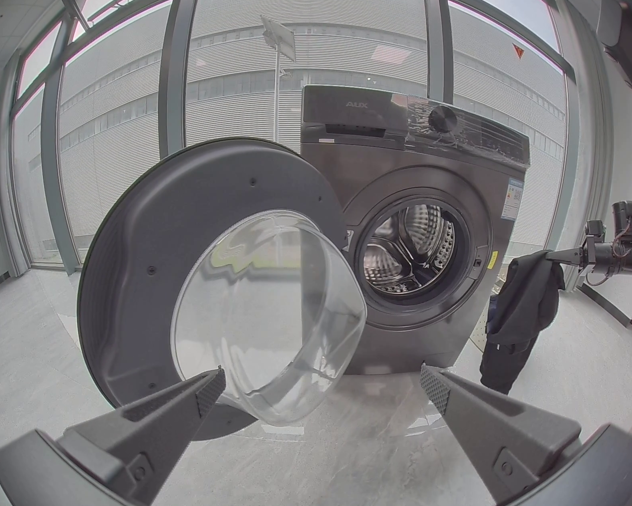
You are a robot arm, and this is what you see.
Q: am i right that the spot at pixel x=399, y=439 is further from camera than the spot at pixel x=427, y=131
Format: JSON
A: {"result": true}
Q: Which is farther away in this picture, the spot at pixel x=367, y=118 or the open door @ x=214, y=287? Format: JSON
A: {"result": "spot at pixel x=367, y=118"}
